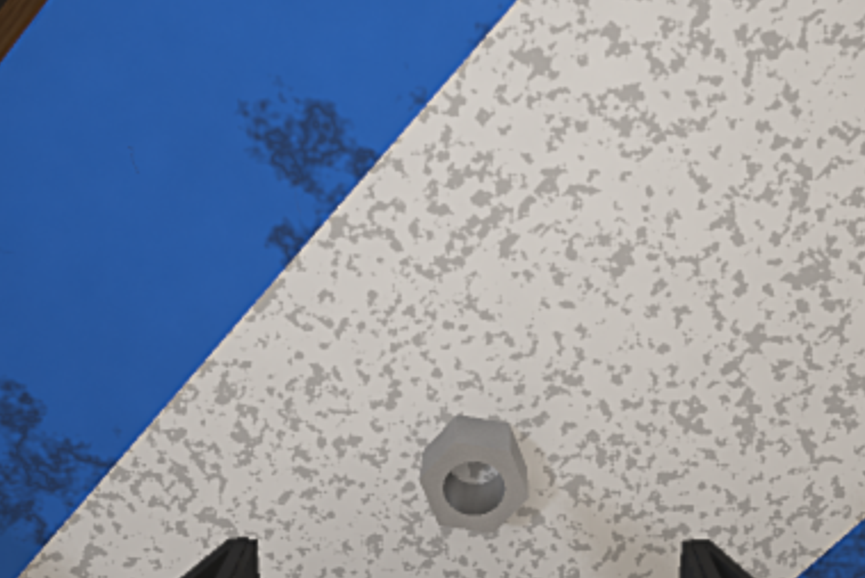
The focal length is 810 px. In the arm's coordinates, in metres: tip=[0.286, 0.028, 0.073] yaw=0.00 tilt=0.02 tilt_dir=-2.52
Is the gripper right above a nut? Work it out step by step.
Nut: pixel (469, 496)
Where the gripper would land: (479, 324)
Gap right in the picture ≈ -0.003 m
Gap up in the picture ≈ -0.061 m
Picture right, in the arm's axes = (cos(yaw), sin(yaw)) = (cos(0.00), sin(0.00)) = (1.000, 0.000)
Picture up, in the arm's axes = (-sin(yaw), cos(yaw)) = (0.000, 1.000)
Move = gap right × picture right + gap up × picture up = -0.003 × (1.000, 0.000) + (-0.061) × (0.000, 1.000) = (-0.003, -0.061) m
Target = tip + move = (0.286, 0.028) + (-0.003, -0.061) = (0.283, -0.033) m
Distance to move = √((-0.003)² + (-0.061)²) = 0.061 m
Lined up (within 0.02 m)? 0.061 ≥ 0.02, so no
